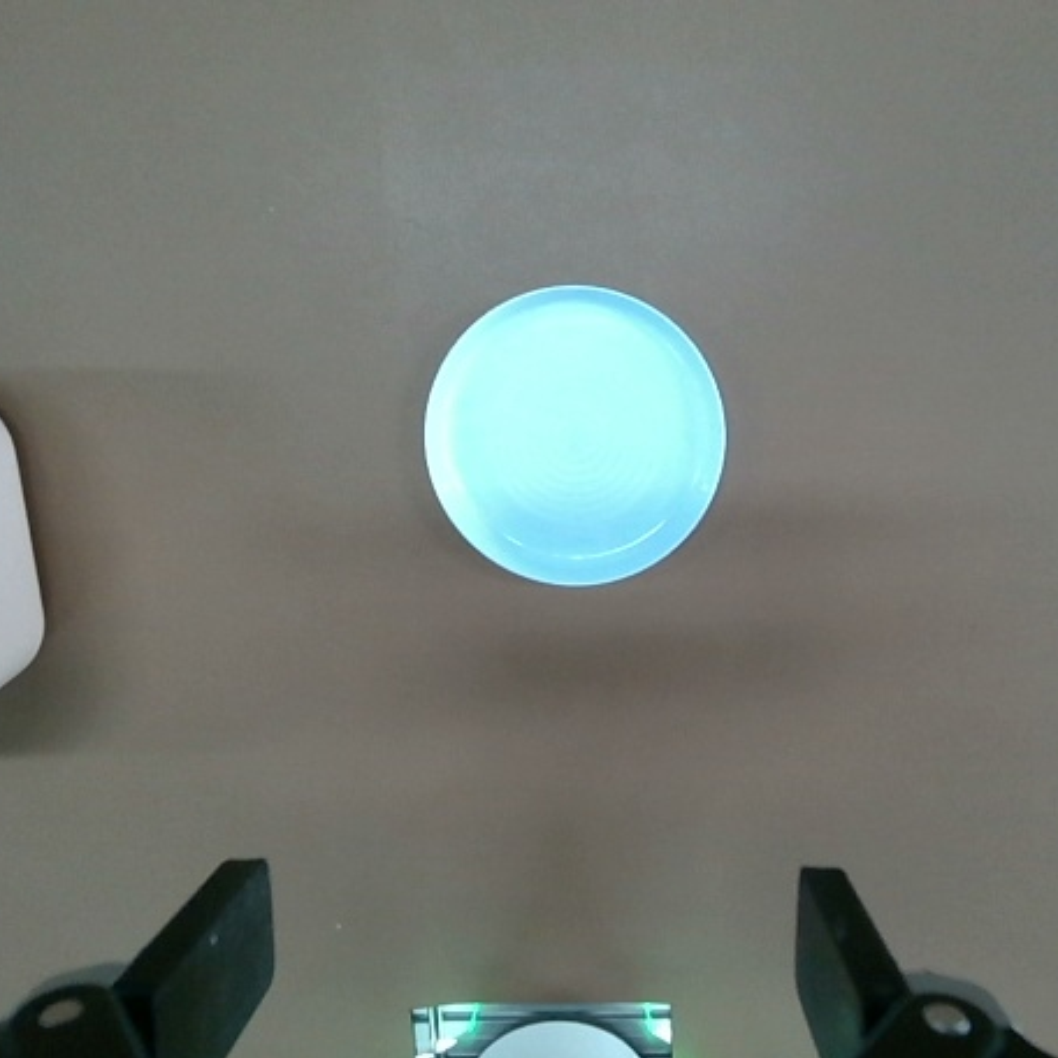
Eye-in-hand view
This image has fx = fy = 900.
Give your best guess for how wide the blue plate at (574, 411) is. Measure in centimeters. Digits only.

18.5

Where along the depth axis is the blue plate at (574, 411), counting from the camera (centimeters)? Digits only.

56.1

